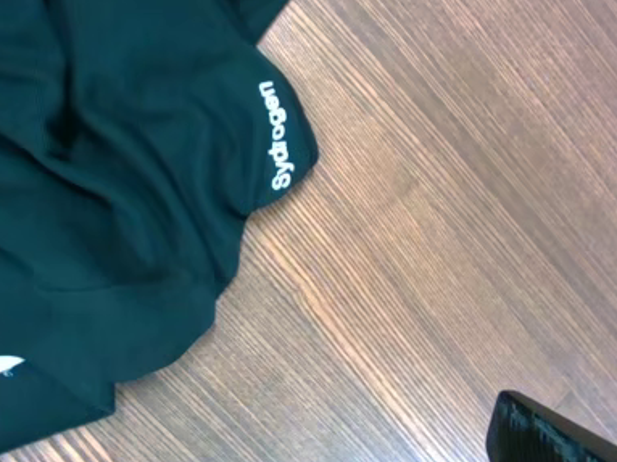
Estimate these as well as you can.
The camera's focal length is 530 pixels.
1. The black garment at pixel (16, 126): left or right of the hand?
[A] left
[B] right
[A]
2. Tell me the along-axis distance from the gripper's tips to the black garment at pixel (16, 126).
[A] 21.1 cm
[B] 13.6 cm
[B]
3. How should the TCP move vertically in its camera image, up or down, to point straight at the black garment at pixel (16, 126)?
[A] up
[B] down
[A]
